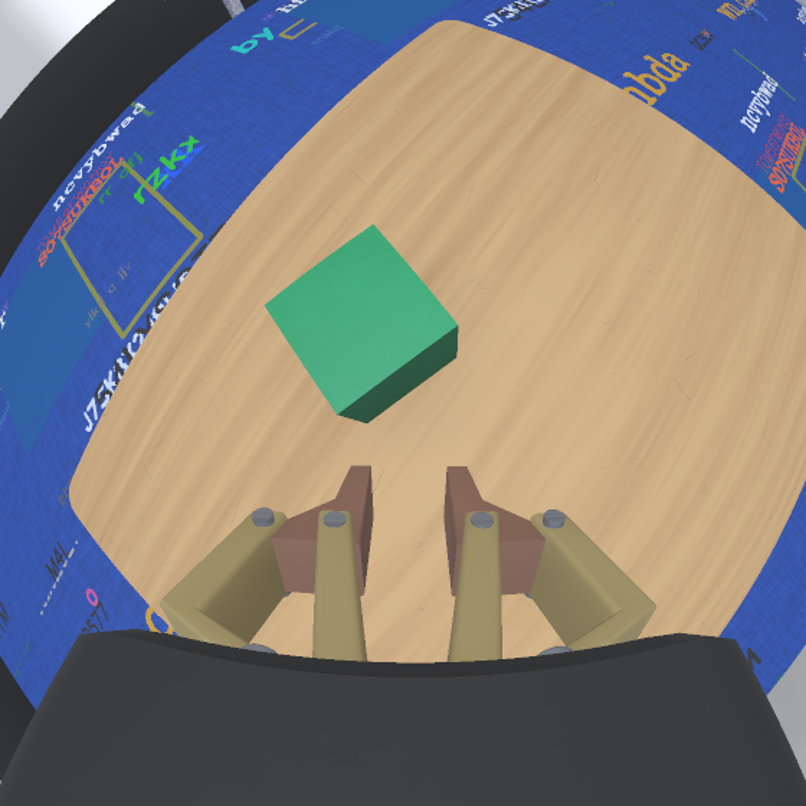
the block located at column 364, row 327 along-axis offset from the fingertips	0.033 metres
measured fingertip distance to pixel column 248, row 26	0.345 metres
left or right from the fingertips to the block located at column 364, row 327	left
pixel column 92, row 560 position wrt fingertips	0.173 metres to the left, 0.086 metres down and 0.033 metres forward
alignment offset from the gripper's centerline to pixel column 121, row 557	0.147 metres to the left and 0.079 metres down
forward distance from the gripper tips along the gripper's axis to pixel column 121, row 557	0.034 metres
